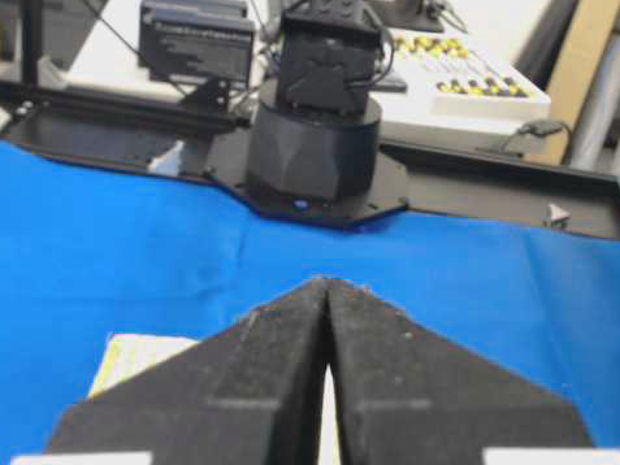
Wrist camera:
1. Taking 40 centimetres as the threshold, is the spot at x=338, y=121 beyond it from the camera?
yep
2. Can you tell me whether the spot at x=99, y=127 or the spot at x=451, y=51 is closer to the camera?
the spot at x=99, y=127
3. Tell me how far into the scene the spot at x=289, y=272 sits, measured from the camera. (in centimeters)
around 72.1 centimetres
